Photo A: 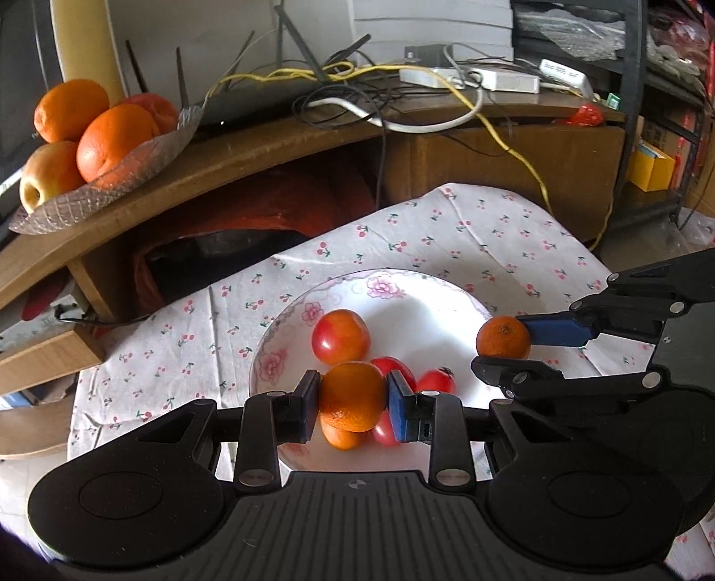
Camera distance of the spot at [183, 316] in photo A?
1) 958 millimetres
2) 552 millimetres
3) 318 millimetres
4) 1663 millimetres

3

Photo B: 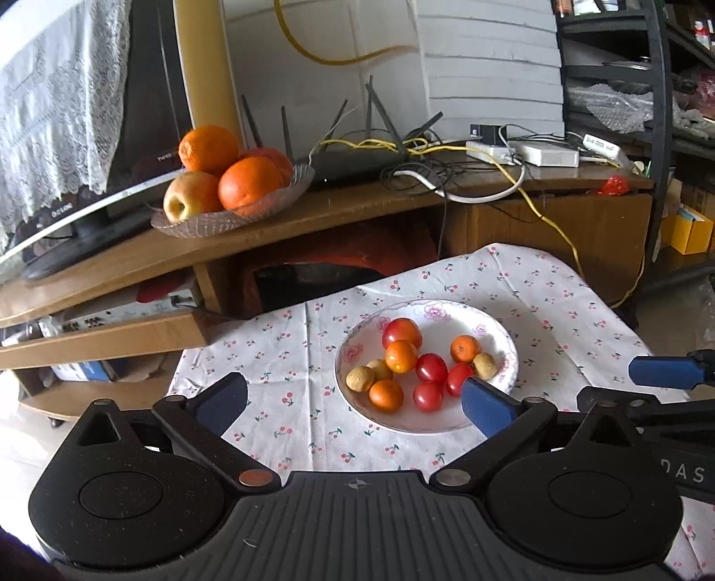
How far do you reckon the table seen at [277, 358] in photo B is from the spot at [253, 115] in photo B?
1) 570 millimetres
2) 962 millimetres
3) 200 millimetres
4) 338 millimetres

1

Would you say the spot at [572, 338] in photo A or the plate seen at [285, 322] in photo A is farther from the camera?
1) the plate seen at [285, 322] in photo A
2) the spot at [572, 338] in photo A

1

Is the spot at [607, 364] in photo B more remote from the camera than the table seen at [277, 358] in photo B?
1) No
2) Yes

1

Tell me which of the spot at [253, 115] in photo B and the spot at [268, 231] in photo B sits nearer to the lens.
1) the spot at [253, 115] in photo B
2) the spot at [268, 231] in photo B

2

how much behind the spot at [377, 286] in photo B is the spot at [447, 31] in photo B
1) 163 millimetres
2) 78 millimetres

2

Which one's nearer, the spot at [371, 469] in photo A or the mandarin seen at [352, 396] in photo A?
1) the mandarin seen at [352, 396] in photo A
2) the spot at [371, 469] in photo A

1

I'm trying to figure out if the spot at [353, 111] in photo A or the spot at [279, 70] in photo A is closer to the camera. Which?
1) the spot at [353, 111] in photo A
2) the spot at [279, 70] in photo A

1

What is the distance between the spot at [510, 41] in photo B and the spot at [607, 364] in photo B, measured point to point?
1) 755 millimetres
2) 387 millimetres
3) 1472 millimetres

1

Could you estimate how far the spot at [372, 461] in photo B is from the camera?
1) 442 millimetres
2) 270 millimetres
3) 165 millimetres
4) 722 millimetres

2

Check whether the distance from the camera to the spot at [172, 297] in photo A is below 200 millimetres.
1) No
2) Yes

1

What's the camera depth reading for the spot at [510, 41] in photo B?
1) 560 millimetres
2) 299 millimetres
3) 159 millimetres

1

